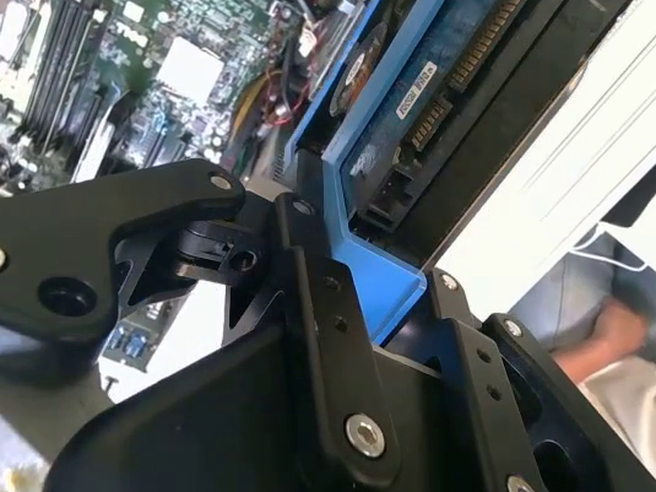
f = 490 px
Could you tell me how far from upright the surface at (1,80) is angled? 84°
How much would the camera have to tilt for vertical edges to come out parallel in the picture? 55°
